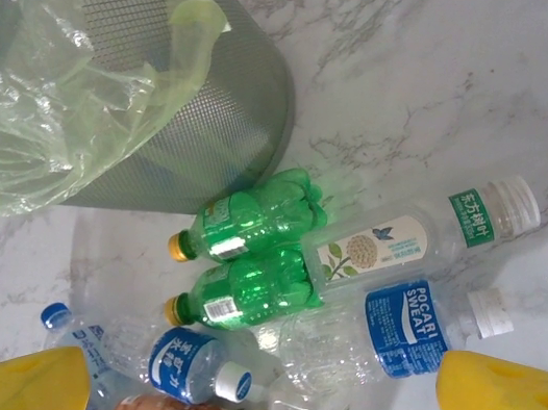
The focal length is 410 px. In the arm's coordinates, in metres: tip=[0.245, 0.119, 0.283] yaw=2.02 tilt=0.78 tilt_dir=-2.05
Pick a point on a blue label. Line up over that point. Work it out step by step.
Blue label: pixel (404, 329)
Spot straight below the gripper: (425, 314)
Error right in the picture ≈ -0.014 m
Error up in the picture ≈ -0.010 m
Picture right, in the arm's axes = (cos(yaw), sin(yaw)) = (cos(2.02), sin(2.02)) = (-0.434, 0.901)
Picture up, in the arm's axes = (-sin(yaw), cos(yaw)) = (-0.901, -0.434)
Move = error right * picture right + error up * picture up = -0.014 * (-0.434, 0.901) + (-0.010) * (-0.901, -0.434) = (0.015, -0.008) m
New position = tip + move = (0.245, 0.119) + (0.015, -0.008) = (0.260, 0.111) m
Distance to move = sqrt(0.015^2 + (-0.008)^2) = 0.017 m
Lined up before moving (within 0.02 m)? 0.017 < 0.02, so yes
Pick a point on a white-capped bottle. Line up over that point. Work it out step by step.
White-capped bottle: pixel (407, 237)
Spot straight below the gripper: (425, 314)
Error right in the picture ≈ -0.009 m
Error up in the picture ≈ 0.052 m
Picture right, in the arm's axes = (cos(yaw), sin(yaw)) = (cos(2.02), sin(2.02)) = (-0.434, 0.901)
Picture up, in the arm's axes = (-sin(yaw), cos(yaw)) = (-0.901, -0.434)
Move = error right * picture right + error up * picture up = -0.009 * (-0.434, 0.901) + 0.052 * (-0.901, -0.434) = (-0.043, -0.031) m
New position = tip + move = (0.245, 0.119) + (-0.043, -0.031) = (0.202, 0.088) m
Distance to move = sqrt((-0.043)^2 + (-0.031)^2) = 0.053 m
Lined up before moving (within 0.02 m)? 0.053 >= 0.02, so no
